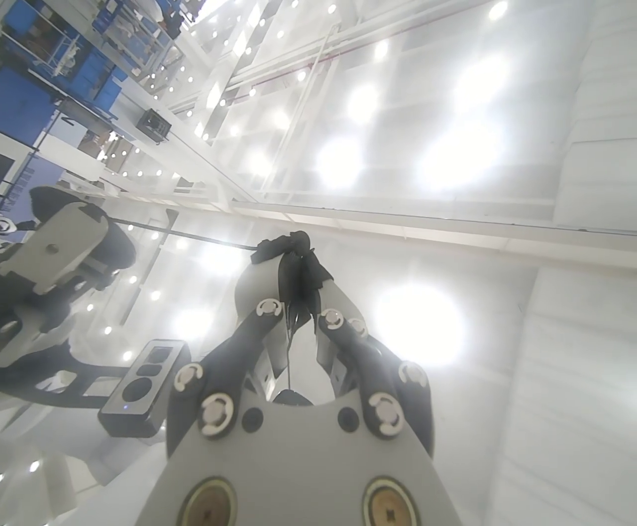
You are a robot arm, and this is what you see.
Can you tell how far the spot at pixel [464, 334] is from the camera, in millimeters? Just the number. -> 2179
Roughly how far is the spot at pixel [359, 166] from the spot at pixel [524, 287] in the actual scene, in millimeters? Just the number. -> 2441
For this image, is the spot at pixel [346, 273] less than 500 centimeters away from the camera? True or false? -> true
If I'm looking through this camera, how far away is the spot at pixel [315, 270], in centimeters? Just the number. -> 12.9
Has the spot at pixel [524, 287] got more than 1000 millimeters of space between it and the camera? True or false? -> true
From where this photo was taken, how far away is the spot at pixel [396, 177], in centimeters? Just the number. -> 301.0
